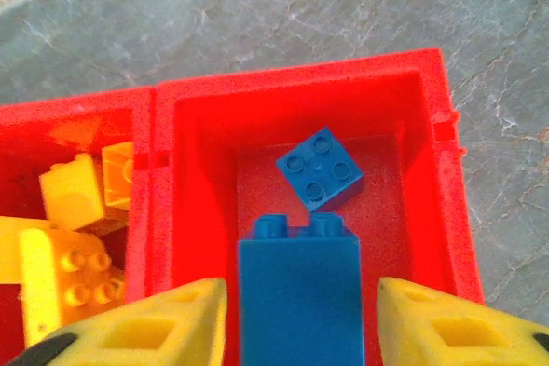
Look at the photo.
When swapping the blue brick at [320, 170] and the yellow lego at [116, 156], which object travels toward the left of the frame: the yellow lego at [116, 156] or the blue brick at [320, 170]?
the blue brick
Were the blue brick at [320, 170] and the yellow brick at [69, 288] swapped, would the camera then see the yellow brick at [69, 288] to the left or right of the blue brick at [320, 170]?
right
Does the yellow brick at [69, 288] come after or before the image centre in a right-to-left scan?
after
